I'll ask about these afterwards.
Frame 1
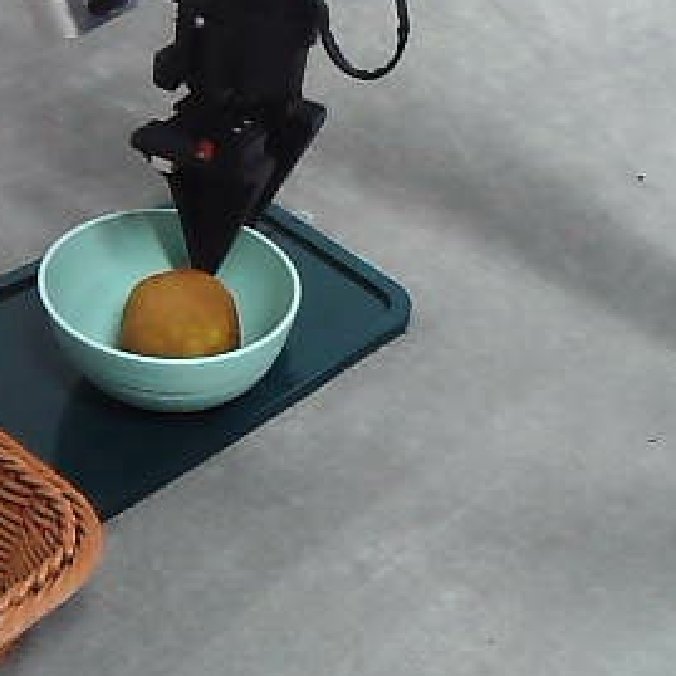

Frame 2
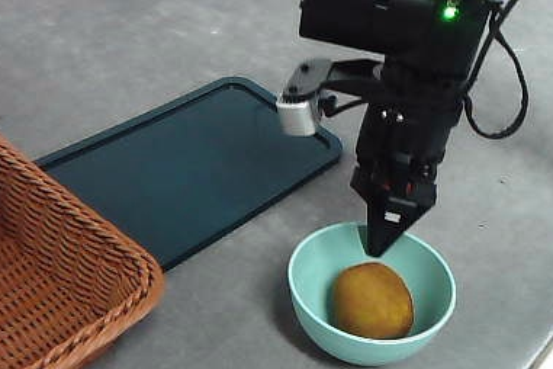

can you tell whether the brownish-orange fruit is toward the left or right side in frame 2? Right
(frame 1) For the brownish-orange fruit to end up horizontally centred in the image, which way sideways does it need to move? Right
